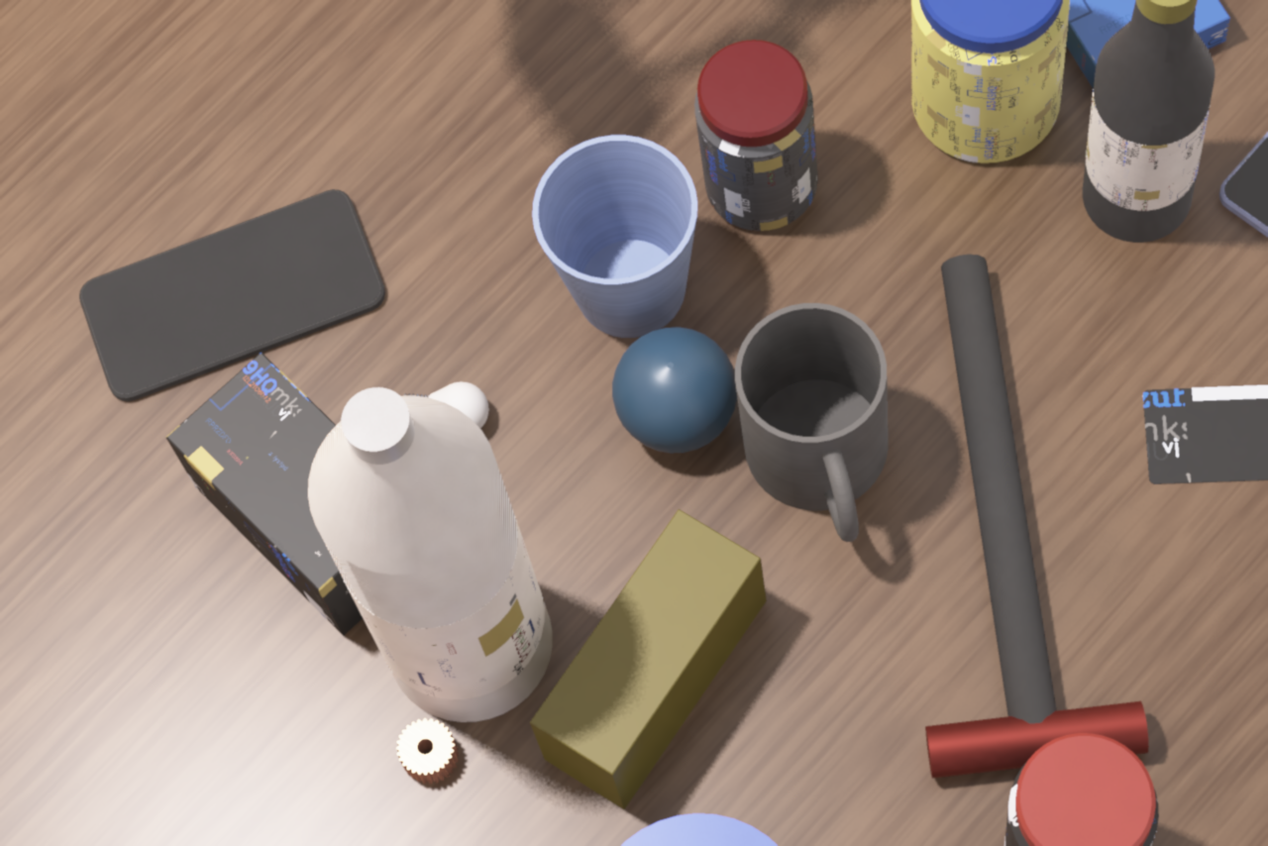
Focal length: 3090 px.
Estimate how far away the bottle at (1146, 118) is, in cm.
157.2
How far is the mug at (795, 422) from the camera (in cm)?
159.8
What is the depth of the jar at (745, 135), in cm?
162.5
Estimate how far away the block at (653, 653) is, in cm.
157.8
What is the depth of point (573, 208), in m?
1.661
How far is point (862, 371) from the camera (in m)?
1.630
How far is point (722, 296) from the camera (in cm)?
169.6
